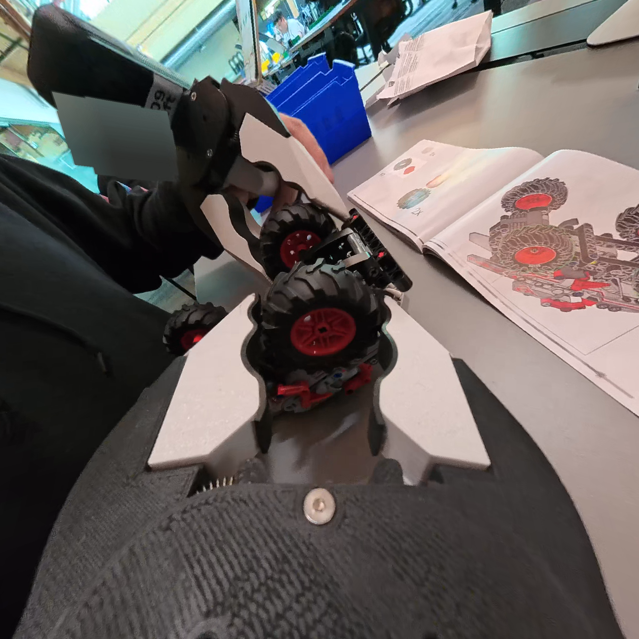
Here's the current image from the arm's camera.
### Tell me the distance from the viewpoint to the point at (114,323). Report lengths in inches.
9.8 inches

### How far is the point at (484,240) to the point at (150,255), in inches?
16.7 inches

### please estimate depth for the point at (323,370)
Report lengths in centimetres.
13.7 centimetres

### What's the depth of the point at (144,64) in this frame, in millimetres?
165 millimetres

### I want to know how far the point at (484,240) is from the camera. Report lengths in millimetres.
207 millimetres

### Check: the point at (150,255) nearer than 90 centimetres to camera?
Yes

